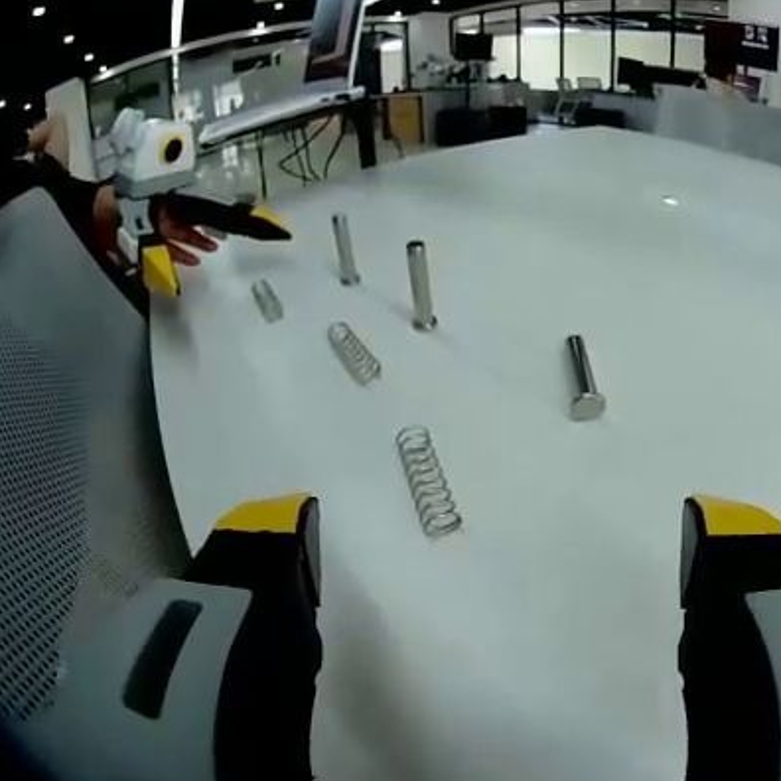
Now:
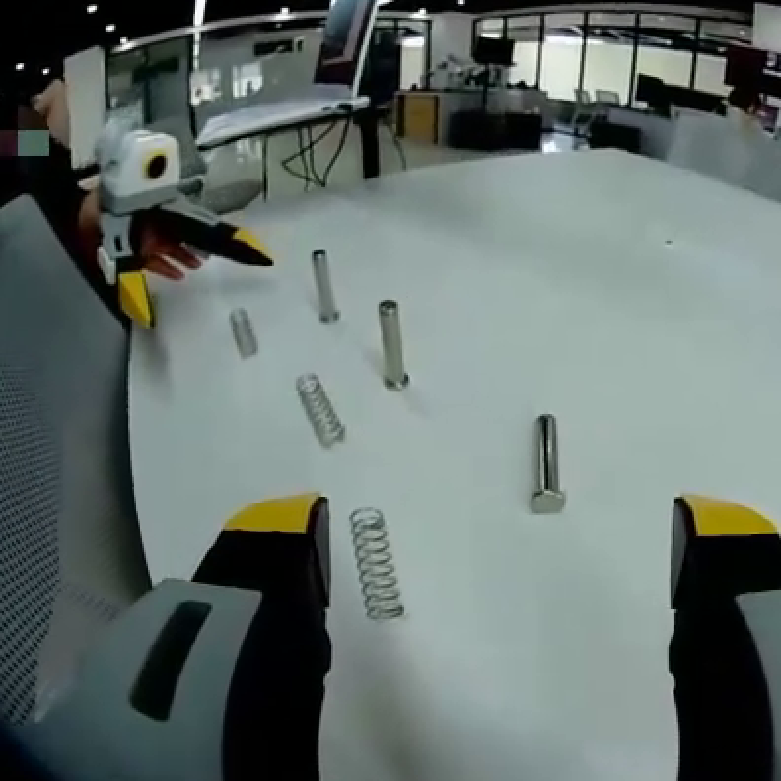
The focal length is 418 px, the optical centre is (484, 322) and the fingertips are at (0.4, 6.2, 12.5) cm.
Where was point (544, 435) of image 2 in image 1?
[575, 352]
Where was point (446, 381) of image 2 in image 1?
[473, 320]
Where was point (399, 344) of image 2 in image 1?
[426, 283]
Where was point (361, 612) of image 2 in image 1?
[416, 530]
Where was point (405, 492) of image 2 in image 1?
[445, 418]
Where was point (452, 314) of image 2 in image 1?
[470, 268]
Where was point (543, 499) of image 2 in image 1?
[583, 404]
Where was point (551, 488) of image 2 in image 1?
[590, 391]
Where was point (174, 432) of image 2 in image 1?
[204, 394]
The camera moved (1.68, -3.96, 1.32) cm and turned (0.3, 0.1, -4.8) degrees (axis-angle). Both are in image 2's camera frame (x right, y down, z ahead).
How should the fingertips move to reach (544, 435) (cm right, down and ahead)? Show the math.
Match in image 1: (575, 352)
Lens distortion: small
Corrected for the turn = (575, 352) rotated by (-0.3, -0.1, 4.8) degrees = (571, 362)
Parallax in y = 362 - 435 = -73 px
Pixels from centre = 362 - 322 = 40 px
Depth = (focal length · move down - pixels from centre · move ahead) / parallax = (418 · (-3.96) - 40 · 1.32) / (-73) = (-1655.28 - 52.8) / (-73) = -1708.08 / (-73) = 23.4 cm
Right of the camera ≈ 3.5 cm
Down from the camera ≈ 6.6 cm
From the fingertips = (right, down, depth) - fingertips = (3.5, 6.6, 23.4) - (0.4, 6.2, 12.5) = (3.1, 0.4, 10.9) cm
Between the fingers? no
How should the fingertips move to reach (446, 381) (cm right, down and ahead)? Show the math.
Match in image 1: (473, 320)
Lens distortion: small
Corrected for the turn = (473, 320) rotated by (-0.3, -0.1, 4.8) degrees = (472, 321)
Parallax in y = 321 - 381 = -60 px
Pixels from centre = 321 - 322 = -1 px
Depth = (focal length · move down - pixels from centre · move ahead) / parallax = (418 · (-3.96) - (-1) · 1.32) / (-60) = (-1655.28 - (-1.32)) / (-60) = -1653.96 / (-60) = 27.6 cm
Right of the camera = (x - centre x) · depth / focal length = (446 - 484) · 27.6 / 418 = -2.5 cm
Down from the camera = (y - centre y) · depth / focal length = (381 - 322) · 27.6 / 418 = 3.9 cm
From the fingertips = (right, down, depth) - fingertips = (-2.5, 3.9, 27.6) - (0.4, 6.2, 12.5) = (-2.9, -2.3, 15.1) cm
Between the fingers? no
